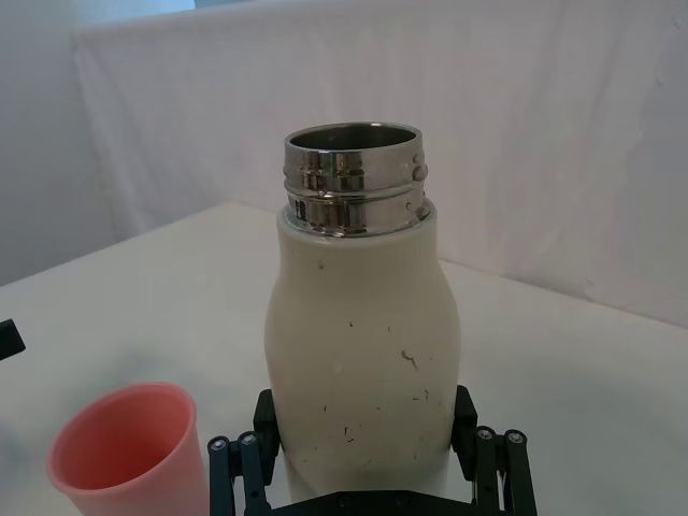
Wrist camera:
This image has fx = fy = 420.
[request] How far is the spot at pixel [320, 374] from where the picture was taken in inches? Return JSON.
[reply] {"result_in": 4.9}
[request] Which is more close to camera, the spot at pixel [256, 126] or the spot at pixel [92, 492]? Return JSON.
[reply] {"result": "spot at pixel [92, 492]"}
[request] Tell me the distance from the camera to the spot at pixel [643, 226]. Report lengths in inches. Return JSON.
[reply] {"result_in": 14.7}
